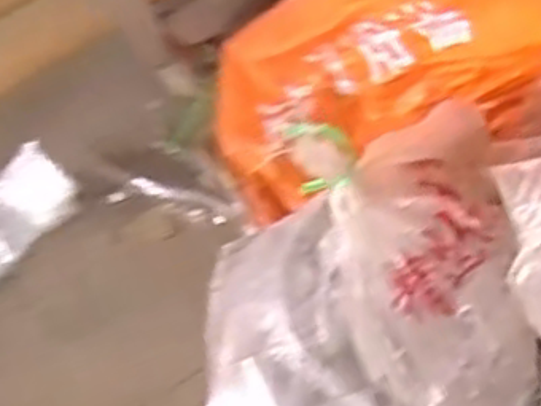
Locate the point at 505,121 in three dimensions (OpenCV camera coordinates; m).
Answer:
(0.325, -0.114, 1.302)

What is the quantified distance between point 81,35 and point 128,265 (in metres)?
0.392

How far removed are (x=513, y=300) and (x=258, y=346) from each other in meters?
0.344

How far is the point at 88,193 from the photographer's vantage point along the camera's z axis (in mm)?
1760

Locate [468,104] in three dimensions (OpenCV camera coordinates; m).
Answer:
(0.257, -0.129, 1.228)

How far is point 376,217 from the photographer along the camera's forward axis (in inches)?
41.55

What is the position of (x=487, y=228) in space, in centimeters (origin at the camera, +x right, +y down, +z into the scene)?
(24.7, 2.9, 106.7)

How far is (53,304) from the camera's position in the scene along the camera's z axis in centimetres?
160.1

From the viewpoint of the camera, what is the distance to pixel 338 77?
140.4 centimetres

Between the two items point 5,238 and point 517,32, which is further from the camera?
point 5,238

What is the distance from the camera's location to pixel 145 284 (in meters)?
1.600

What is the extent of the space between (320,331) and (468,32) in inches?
16.15

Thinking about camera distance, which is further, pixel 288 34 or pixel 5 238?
pixel 5 238

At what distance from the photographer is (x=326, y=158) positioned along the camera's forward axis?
103.7 cm

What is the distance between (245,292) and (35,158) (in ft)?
1.724

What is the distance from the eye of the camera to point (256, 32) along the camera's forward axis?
4.753 ft

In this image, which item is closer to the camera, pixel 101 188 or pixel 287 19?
pixel 287 19

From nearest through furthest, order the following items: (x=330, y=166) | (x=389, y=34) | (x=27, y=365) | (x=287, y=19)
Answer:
(x=330, y=166) → (x=389, y=34) → (x=287, y=19) → (x=27, y=365)

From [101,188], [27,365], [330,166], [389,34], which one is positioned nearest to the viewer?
[330,166]

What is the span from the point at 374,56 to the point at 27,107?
0.673m

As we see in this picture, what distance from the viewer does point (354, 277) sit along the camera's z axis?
109.5 cm

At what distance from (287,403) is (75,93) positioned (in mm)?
756

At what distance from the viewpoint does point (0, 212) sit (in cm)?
165.2
